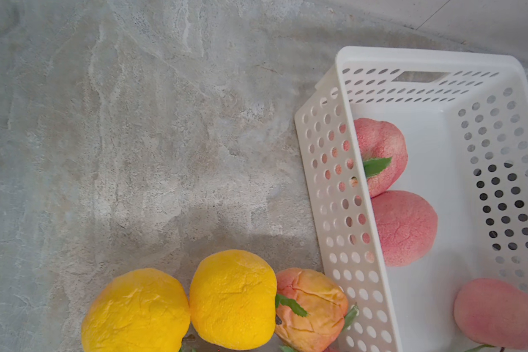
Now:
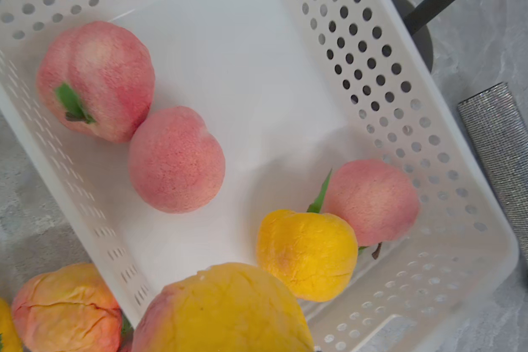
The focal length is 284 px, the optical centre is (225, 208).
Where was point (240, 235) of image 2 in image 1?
[397, 298]
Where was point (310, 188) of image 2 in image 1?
[446, 284]
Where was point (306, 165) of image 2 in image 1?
[447, 266]
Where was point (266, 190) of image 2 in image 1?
[419, 272]
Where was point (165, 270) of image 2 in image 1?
hidden
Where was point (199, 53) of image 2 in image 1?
hidden
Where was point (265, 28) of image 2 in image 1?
[440, 159]
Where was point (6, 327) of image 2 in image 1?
hidden
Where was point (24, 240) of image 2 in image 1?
[261, 235]
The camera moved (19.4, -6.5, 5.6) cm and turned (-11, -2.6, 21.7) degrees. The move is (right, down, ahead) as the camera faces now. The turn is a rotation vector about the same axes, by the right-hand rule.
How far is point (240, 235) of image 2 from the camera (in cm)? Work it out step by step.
Same point in image 1: (397, 298)
Lens distortion: small, but non-square pixels can throw off triangulation
Depth ≈ 24.1 cm
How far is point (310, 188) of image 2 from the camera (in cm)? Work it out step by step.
Same point in image 1: (446, 284)
Lens distortion: small
With the camera's turn undone = (446, 284) rotated by (11, 2.6, -21.7) degrees = (469, 139)
Shift in x = 469 - 310 = 159 px
Pixels from centre = 469 - 225 = 244 px
Depth = (focal length × move right - pixels from centre × move ahead) / shift = (284 × 19.4 - 244 × 5.6) / 159 = (5509.6 - 1366.4) / 159 = 4143.2 / 159 = 26.1 cm
